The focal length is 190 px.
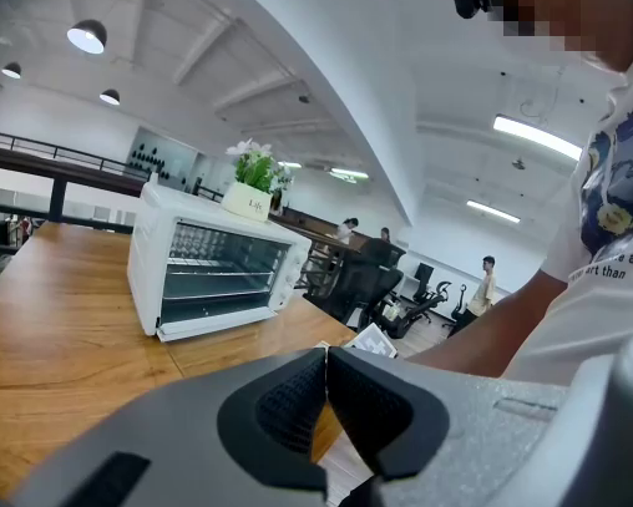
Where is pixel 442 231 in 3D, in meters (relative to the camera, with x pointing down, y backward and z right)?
(-0.649, -4.747, 3.640)

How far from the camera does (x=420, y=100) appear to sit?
7.425 ft

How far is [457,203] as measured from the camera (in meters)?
4.619

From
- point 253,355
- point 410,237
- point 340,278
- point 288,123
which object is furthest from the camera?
point 410,237

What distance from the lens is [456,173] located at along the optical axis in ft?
11.762

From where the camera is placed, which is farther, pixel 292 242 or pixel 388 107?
pixel 388 107

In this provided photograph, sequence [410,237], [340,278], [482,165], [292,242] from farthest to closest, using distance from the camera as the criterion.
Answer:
[410,237], [482,165], [340,278], [292,242]

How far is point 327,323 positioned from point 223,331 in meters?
0.407

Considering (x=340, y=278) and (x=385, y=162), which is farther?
(x=385, y=162)

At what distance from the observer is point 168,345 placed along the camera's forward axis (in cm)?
32.4

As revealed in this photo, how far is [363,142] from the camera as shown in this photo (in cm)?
193.1

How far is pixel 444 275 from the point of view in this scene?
4617mm

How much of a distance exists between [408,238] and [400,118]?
3.516 m

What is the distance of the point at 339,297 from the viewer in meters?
1.365

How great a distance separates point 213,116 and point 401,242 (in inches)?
261.69

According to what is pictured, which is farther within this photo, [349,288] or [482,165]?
[482,165]

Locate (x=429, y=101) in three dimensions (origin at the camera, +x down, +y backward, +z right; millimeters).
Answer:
(-2434, -2198, 1760)

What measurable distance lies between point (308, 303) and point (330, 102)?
68.26 inches

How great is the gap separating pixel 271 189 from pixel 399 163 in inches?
120.34

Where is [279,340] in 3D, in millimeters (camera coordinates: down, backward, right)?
(253, -514, -108)

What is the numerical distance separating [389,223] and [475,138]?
3.226 meters

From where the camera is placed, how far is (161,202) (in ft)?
0.791

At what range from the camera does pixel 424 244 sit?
4.920m
